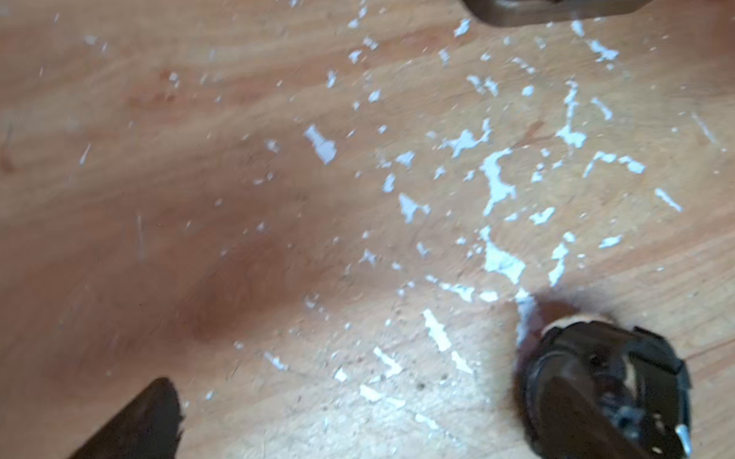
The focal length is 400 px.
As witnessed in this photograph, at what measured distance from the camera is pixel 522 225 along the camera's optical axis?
218 mm

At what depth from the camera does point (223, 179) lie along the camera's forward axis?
7.45 inches

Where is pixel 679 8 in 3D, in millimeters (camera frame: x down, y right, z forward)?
(-131, 196, 241)

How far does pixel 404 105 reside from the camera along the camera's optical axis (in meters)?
0.21

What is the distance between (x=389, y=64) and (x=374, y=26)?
21mm

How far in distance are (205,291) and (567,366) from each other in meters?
0.17

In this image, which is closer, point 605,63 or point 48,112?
point 48,112

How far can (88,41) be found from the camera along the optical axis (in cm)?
17.7

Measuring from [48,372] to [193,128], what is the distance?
0.12 metres

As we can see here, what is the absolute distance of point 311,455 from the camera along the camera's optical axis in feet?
0.65

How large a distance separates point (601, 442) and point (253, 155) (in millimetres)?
165

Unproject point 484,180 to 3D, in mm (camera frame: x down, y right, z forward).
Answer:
(-26, 63, 214)

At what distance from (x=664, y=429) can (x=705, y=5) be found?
23.6cm

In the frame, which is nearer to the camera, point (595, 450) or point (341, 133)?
point (595, 450)

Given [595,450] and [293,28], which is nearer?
[595,450]

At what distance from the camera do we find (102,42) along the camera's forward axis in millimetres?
178

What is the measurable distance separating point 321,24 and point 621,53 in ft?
0.59

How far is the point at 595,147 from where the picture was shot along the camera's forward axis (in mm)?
227

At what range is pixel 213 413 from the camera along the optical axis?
0.618 ft

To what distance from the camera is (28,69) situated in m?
0.17

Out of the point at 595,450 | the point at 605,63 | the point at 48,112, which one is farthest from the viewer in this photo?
the point at 605,63

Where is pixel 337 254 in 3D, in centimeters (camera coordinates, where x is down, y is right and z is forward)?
(1.0, -1.5, 19.9)

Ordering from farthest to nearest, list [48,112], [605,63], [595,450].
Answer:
[605,63], [48,112], [595,450]
